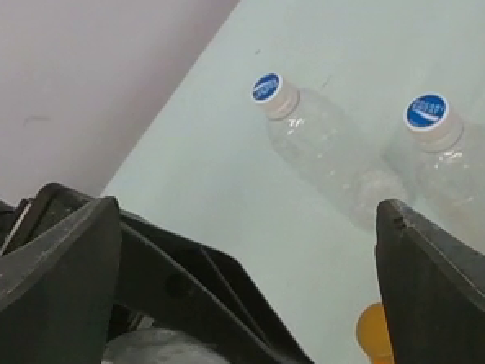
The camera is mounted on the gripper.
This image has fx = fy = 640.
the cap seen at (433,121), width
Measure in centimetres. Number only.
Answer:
2.8
